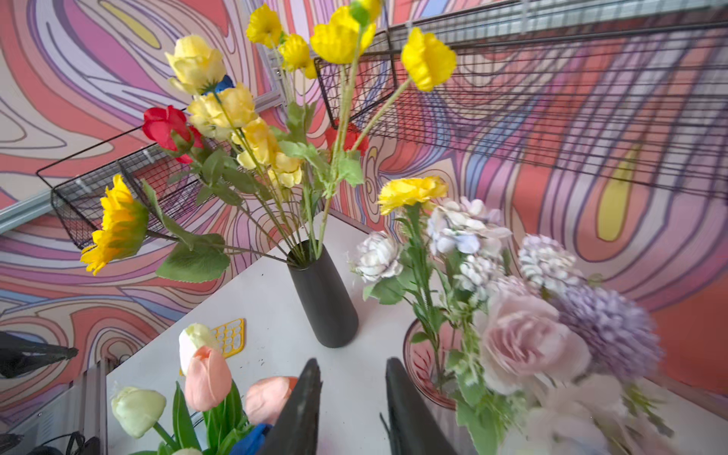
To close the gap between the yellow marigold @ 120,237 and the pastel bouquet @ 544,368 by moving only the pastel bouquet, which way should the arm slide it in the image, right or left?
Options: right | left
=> left
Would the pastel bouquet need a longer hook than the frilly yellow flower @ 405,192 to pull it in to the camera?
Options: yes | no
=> no
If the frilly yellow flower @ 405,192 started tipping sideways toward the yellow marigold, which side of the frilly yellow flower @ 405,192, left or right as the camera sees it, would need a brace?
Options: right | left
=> left
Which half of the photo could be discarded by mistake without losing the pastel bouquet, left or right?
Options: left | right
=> left
